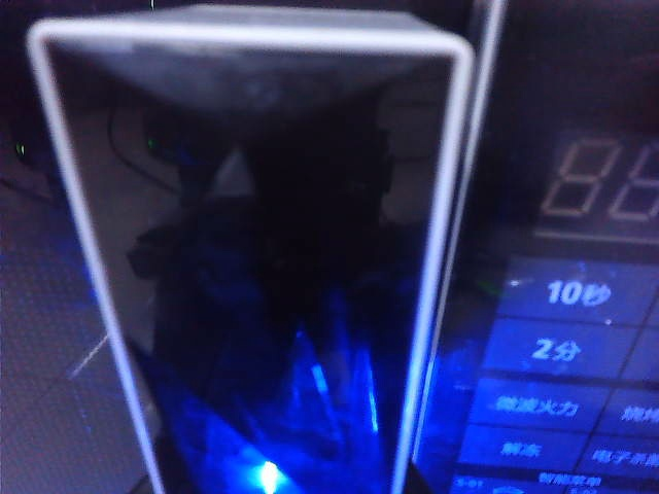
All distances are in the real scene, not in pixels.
what is distance between pixel x=535, y=366 and pixel x=478, y=406
about 1.6 cm
Pixel x=391, y=438 and pixel x=478, y=406: which of them is farther from the lens?
pixel x=478, y=406
dist pixel x=191, y=100 to pixel x=554, y=106?
about 5.6 cm
Measure how far pixel x=554, y=205 and pixel x=356, y=465 are from each other.
about 5.5 cm
Pick the nearer of pixel x=356, y=465 and pixel x=535, y=366.
pixel x=356, y=465
Distance from camera to pixel x=554, y=205: does it exceed 10 cm?
nope
How far away does pixel x=554, y=106 sit from the point where this was shot?
about 7.5 cm
What is the depth value of pixel x=191, y=100?
about 5.1 cm
